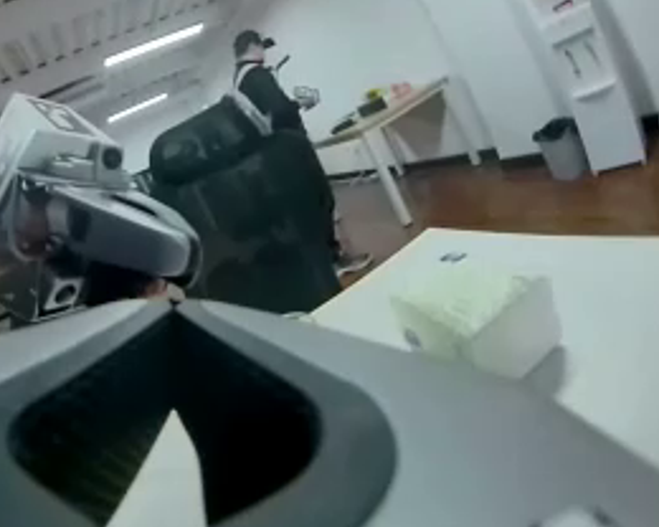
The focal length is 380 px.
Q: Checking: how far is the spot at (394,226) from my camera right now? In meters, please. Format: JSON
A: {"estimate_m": 2.921}
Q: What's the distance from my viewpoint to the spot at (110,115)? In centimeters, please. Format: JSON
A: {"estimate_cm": 374.6}
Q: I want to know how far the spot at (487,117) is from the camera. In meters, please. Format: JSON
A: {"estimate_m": 2.724}
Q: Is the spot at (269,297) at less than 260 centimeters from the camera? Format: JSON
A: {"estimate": true}
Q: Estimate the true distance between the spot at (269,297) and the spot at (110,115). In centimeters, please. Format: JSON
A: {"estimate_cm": 396.8}
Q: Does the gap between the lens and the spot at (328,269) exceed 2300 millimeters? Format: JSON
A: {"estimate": false}
